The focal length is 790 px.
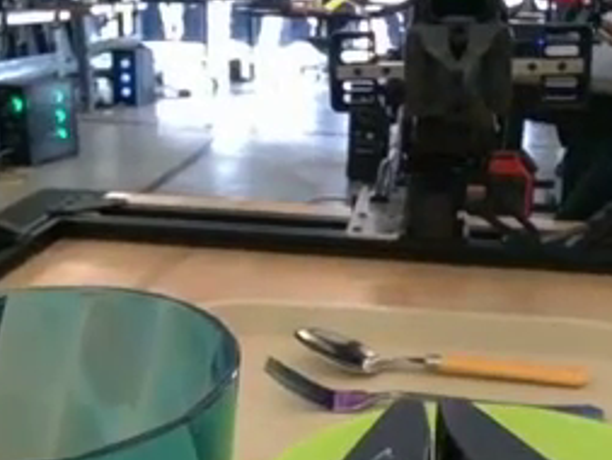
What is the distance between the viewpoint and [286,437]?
0.440 metres

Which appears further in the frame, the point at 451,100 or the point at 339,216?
the point at 339,216

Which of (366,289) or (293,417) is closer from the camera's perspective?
(293,417)

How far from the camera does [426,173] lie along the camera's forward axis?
0.718 meters

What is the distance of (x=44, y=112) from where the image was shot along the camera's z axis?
4.507 m

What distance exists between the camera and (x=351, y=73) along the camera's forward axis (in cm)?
59.2

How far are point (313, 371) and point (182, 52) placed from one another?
4865 mm

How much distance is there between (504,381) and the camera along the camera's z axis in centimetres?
49.9

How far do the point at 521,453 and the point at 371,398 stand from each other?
39.7 centimetres

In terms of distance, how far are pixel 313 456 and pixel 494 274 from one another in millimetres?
362

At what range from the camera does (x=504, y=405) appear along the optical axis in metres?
0.474

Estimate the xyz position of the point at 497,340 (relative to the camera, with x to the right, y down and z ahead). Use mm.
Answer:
(136, 78, 544)

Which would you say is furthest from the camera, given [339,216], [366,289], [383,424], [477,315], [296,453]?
[339,216]

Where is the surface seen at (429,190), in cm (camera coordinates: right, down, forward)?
(11.3, -3.5, 71.4)

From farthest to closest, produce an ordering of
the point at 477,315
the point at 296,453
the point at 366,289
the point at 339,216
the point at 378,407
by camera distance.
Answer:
the point at 339,216, the point at 366,289, the point at 477,315, the point at 378,407, the point at 296,453

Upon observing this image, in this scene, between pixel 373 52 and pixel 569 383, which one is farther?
pixel 373 52

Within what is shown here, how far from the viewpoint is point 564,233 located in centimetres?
75.5

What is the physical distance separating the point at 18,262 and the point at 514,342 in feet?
1.401

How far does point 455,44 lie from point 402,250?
0.225 m

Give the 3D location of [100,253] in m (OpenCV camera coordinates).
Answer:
(-0.189, 0.023, 0.740)

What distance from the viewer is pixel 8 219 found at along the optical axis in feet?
2.480

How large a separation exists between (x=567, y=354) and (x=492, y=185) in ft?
0.693

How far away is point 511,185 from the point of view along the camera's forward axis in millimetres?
704
